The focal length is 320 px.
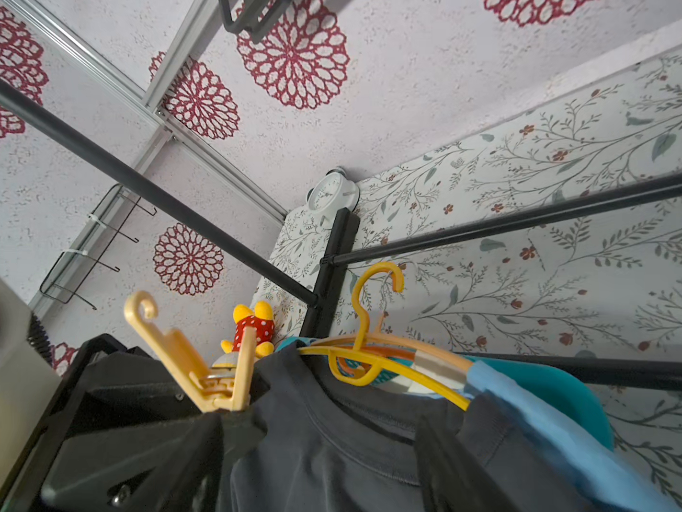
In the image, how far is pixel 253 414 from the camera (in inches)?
5.38

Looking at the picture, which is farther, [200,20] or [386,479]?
[200,20]

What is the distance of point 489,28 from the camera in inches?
18.01

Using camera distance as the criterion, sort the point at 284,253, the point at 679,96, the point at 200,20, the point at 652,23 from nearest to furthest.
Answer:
the point at 679,96 < the point at 652,23 < the point at 200,20 < the point at 284,253

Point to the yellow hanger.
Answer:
[365,366]

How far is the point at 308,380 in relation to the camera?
332mm

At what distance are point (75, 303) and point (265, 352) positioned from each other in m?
0.389

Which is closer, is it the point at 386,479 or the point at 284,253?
the point at 386,479

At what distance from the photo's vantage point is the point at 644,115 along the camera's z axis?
381mm

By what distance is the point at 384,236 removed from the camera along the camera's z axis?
1.891 ft

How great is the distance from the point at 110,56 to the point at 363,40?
55.9 cm

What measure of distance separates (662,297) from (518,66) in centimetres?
35.4

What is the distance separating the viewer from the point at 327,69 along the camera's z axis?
1.849ft

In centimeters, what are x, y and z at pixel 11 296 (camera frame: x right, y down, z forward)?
(-11.3, 1.3, 10.3)

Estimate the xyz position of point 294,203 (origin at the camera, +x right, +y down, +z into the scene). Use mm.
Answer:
(-139, -141, 921)

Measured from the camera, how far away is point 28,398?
0.139 meters

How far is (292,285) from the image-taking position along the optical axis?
1.695ft

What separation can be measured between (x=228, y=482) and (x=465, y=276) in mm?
406
